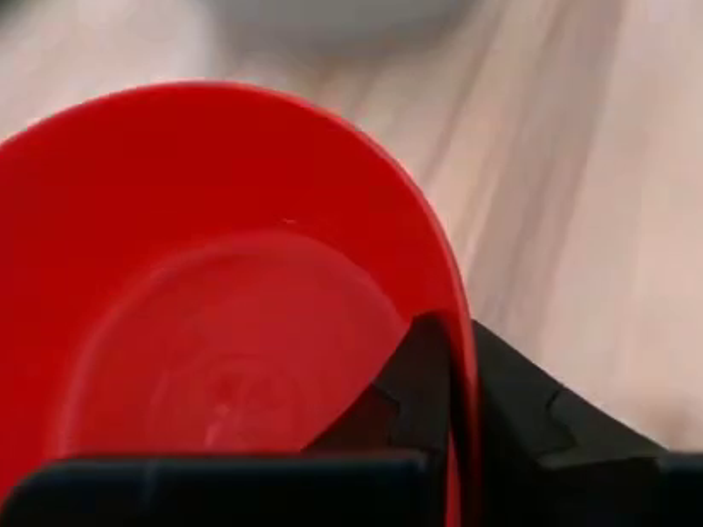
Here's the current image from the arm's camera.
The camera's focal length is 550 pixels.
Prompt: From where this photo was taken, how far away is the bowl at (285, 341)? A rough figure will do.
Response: about 132 mm

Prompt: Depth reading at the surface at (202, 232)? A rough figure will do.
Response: about 144 mm

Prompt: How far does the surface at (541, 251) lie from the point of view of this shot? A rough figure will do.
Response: about 173 mm

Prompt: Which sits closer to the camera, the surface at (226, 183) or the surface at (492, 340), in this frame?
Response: the surface at (492, 340)

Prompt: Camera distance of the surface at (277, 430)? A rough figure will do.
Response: about 125 mm

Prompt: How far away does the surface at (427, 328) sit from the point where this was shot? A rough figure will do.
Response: about 100 mm

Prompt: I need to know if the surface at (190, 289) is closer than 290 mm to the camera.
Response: yes

